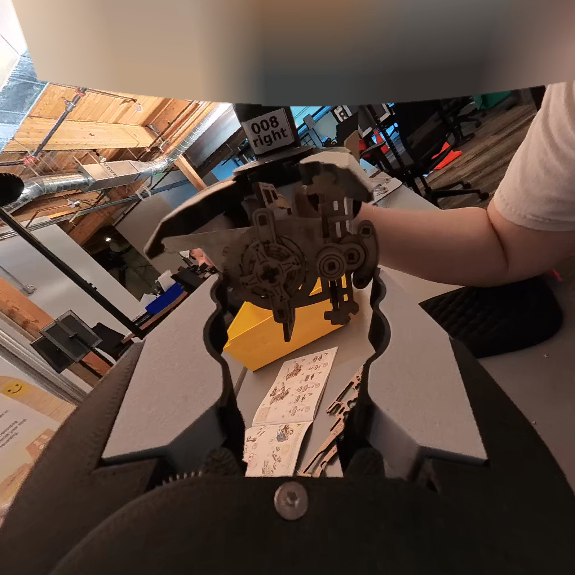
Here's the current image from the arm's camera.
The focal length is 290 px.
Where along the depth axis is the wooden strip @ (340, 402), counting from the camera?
0.410 m
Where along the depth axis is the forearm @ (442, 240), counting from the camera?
0.326 m
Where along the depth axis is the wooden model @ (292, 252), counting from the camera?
0.127 m
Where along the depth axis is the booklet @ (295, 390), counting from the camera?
0.501 m
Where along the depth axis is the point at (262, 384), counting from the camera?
0.601 m
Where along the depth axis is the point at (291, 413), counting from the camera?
0.454 m
